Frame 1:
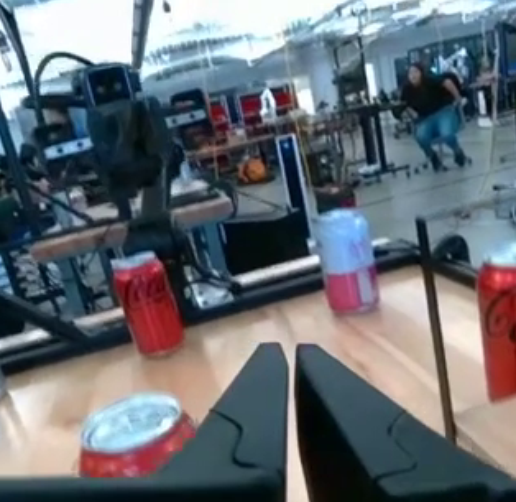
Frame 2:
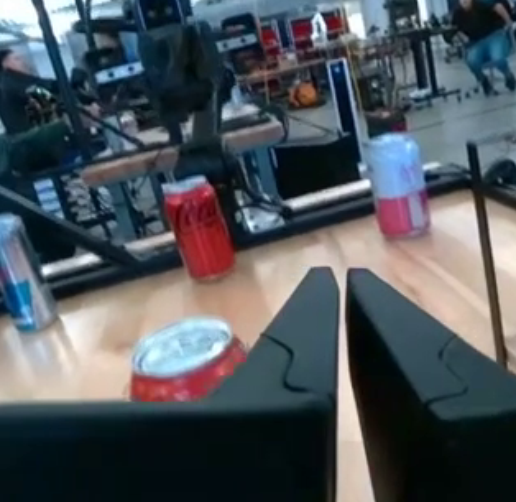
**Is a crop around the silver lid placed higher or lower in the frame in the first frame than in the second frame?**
lower

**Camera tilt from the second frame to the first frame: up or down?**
up

